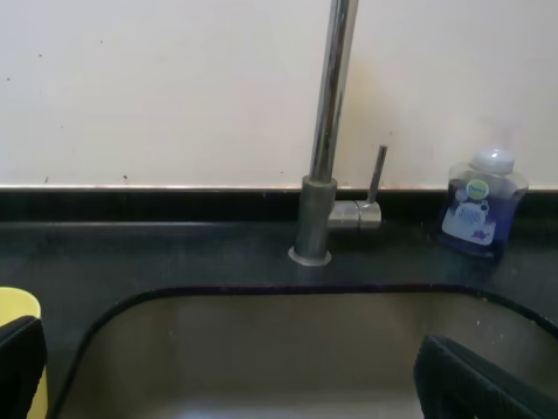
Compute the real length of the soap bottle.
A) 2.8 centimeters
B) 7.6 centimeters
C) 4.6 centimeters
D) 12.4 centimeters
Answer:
D
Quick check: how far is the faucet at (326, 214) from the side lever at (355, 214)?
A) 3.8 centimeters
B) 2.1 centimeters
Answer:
A
